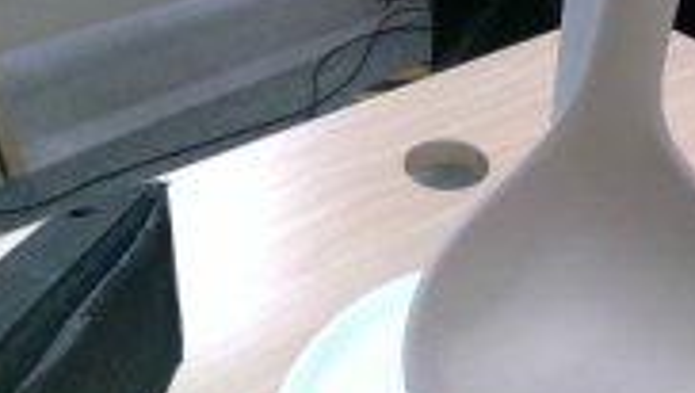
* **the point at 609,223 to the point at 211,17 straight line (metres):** 2.05
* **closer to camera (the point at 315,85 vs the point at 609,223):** point at 609,223
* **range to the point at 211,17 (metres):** 2.14
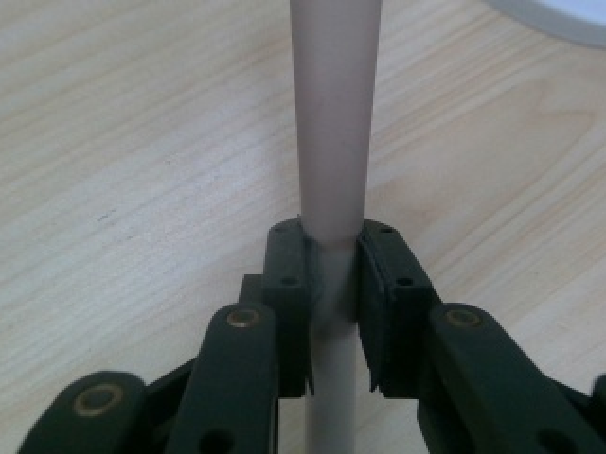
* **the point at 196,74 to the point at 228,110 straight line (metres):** 0.02
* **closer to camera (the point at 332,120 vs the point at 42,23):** point at 332,120
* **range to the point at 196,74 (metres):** 0.15
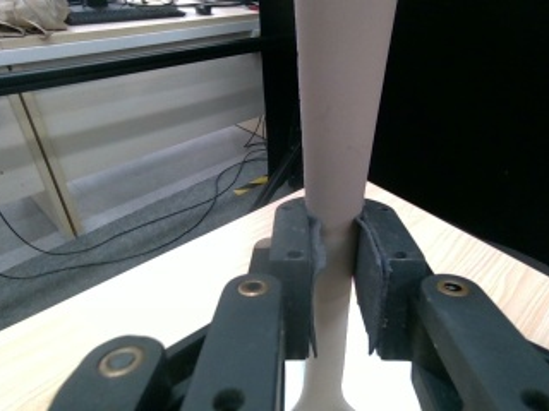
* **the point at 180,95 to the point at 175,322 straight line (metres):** 1.40
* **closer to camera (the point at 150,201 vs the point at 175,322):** point at 175,322
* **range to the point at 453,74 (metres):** 1.01
